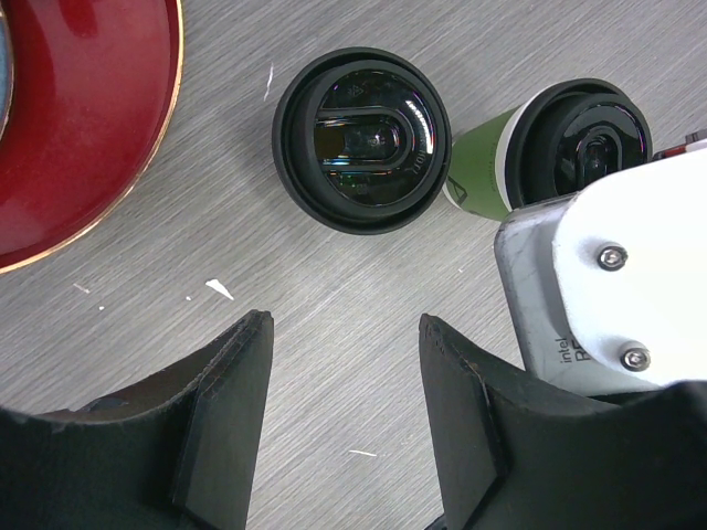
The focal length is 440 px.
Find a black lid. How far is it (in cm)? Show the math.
Location: (361, 149)
Edges: (361, 49), (361, 233)
Apparent size = 233 - 49 = 184 px
Physical size ~ 8.5 cm
Depth = focal length * physical size / apparent size = 440 * 8.5 / 184 = 20.3 cm
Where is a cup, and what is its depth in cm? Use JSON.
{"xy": [580, 131], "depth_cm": 21.8}
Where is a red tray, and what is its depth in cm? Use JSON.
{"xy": [96, 63], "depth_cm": 26.7}
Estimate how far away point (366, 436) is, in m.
0.355
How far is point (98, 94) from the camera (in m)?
0.270
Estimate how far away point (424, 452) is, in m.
0.371
